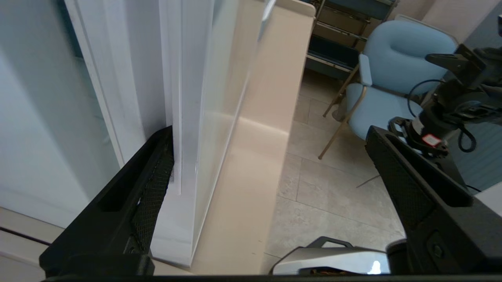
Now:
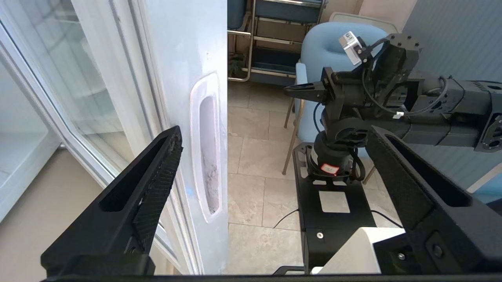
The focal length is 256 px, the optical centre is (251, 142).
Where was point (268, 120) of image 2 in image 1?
[308, 105]
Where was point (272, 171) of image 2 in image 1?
[309, 153]
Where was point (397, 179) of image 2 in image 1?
on the gripper
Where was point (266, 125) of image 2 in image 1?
[306, 110]
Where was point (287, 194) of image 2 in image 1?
[321, 177]
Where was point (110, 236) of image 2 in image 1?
on the gripper
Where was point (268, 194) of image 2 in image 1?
[304, 173]
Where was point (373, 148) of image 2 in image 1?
on the gripper
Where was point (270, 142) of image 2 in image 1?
[309, 126]
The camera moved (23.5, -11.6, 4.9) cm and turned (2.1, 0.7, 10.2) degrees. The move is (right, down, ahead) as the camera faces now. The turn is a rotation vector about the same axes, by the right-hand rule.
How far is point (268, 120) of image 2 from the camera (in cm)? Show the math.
In image 1: (308, 105)
Lens distortion: small
Corrected for the turn = (308, 105) rotated by (-2.1, -0.7, -10.2) degrees = (298, 105)
Shift in x = 298 - 268 = 30 px
Pixels from centre = 298 - 251 = 47 px
Depth = (focal length * move right - pixels from centre * move ahead) / shift = (256 * 23.5 - 47 * 4.9) / 30 = (6016 - 230.3) / 30 = 5785.7 / 30 = 192.9 cm
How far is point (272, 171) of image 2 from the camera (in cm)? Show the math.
In image 1: (309, 153)
Lens distortion: small
Corrected for the turn = (309, 153) rotated by (-2.1, -0.7, -10.2) degrees = (308, 152)
Shift in x = 308 - 272 = 36 px
Pixels from centre = 308 - 251 = 57 px
Depth = (focal length * move right - pixels from centre * move ahead) / shift = (256 * 23.5 - 57 * 4.9) / 36 = (6016 - 279.3) / 36 = 5736.7 / 36 = 159.4 cm
